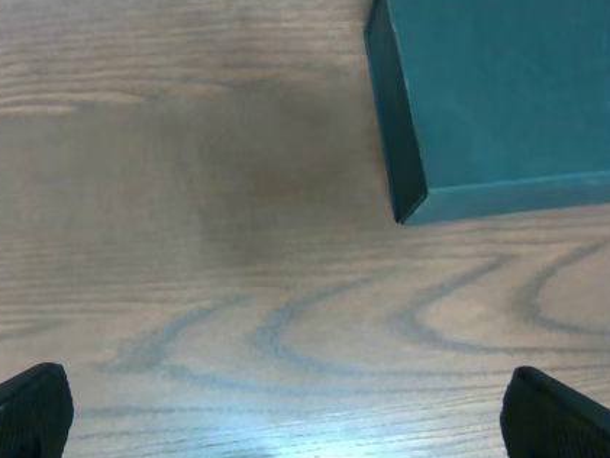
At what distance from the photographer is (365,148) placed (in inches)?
15.84

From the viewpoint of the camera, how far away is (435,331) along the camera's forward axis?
14.54 inches

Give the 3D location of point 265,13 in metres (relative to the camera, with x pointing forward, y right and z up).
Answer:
(0.428, -0.036, 0.198)

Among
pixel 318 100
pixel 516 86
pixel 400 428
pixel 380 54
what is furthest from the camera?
pixel 318 100

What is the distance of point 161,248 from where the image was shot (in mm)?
373

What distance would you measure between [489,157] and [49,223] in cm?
33.6

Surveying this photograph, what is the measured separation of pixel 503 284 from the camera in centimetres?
38.0

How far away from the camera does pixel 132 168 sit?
388 mm

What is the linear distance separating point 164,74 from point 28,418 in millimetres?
379

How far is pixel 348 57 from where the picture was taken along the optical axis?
16.61 inches

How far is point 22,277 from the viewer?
1.189 ft

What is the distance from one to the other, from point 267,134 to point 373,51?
11.5 centimetres

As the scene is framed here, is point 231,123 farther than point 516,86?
Yes

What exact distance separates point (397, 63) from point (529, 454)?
295 millimetres

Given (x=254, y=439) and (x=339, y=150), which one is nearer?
(x=254, y=439)

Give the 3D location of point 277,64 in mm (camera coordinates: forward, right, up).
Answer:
(417, -25, 147)

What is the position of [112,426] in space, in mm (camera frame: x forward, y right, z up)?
(341, -143, -146)

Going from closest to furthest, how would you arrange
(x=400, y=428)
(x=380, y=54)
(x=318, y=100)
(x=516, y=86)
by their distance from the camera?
1. (x=516, y=86)
2. (x=400, y=428)
3. (x=380, y=54)
4. (x=318, y=100)

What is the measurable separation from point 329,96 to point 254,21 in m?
0.102

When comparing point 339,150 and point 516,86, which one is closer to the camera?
point 516,86

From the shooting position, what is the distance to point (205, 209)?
1.255 feet

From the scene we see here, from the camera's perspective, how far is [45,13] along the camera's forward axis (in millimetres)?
419

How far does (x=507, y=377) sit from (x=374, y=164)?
196mm
